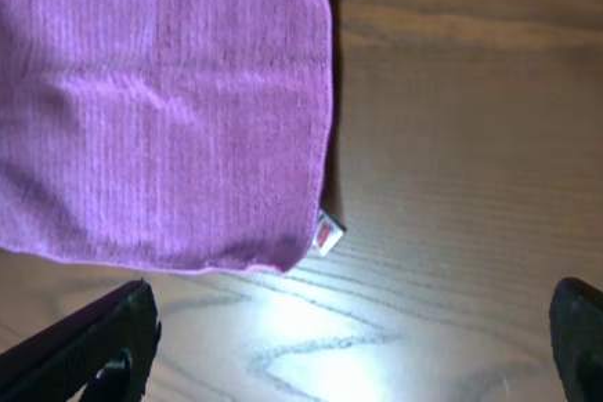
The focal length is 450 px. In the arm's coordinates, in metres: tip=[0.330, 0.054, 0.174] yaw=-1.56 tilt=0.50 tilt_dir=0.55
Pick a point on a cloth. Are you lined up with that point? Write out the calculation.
Cloth: at (159, 78)
Going straight down, the gripper lands at: (431, 208)
Gap right in the image ~ -0.191 m
Gap up in the image ~ 0.086 m
Image right, in the arm's axes = (cos(yaw), sin(yaw)) = (cos(-1.56), sin(-1.56)) = (0.011, -1.000)
Image up, in the arm's axes = (-sin(yaw), cos(yaw)) = (1.000, 0.011)
Move = gap right * image right + gap up * image up = -0.191 * (0.011, -1.000) + 0.086 * (1.000, 0.011) = (0.084, 0.192) m
Target = tip + move = (0.330, 0.054) + (0.084, 0.192) = (0.414, 0.246) m
Distance to move = sqrt(0.084**2 + 0.192**2) = 0.210 m
Lined up (within 0.02 m)? 0.210 >= 0.02, so no
